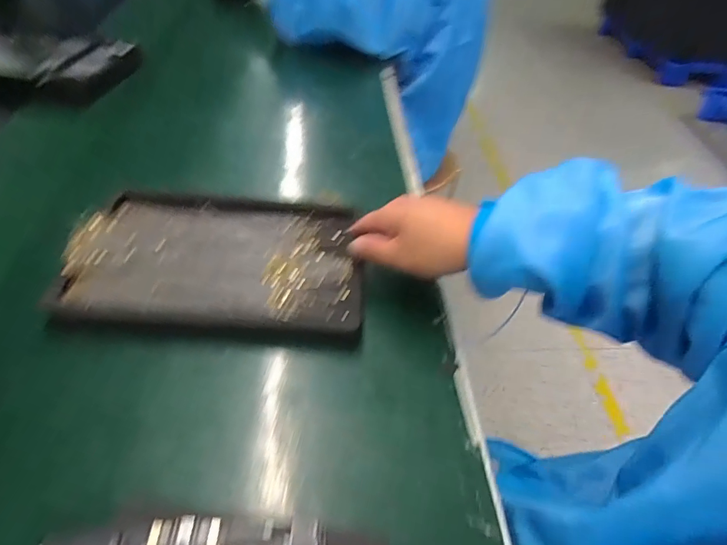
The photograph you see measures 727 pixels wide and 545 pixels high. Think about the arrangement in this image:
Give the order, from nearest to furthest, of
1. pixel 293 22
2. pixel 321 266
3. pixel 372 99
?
pixel 321 266
pixel 293 22
pixel 372 99

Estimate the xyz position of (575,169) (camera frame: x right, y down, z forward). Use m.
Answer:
(0.145, -0.070, 0.288)

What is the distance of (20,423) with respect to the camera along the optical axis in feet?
1.070

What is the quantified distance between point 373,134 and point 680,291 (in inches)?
28.85

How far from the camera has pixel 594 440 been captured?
3.616ft

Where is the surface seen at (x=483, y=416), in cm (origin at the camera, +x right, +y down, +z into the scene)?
(32.1, 38.3, 112.0)

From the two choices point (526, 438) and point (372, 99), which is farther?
point (526, 438)

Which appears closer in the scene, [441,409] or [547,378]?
[441,409]

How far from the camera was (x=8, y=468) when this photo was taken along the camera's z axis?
0.316 metres

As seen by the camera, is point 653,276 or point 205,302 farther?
point 205,302

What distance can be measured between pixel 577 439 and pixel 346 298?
40.21 inches

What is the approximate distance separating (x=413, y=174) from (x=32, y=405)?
0.438 meters

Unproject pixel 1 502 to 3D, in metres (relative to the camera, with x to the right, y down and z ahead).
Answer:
(-0.265, 0.169, 0.308)

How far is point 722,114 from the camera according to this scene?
85.84 inches

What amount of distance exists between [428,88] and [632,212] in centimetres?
67.5

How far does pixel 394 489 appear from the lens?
286mm

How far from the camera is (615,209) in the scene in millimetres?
284

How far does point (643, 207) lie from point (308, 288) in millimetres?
258

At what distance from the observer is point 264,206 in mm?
428

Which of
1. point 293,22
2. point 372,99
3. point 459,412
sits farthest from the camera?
point 372,99

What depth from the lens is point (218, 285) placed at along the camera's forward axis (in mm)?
351

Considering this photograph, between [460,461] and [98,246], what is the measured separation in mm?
340

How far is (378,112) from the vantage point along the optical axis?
0.842 metres
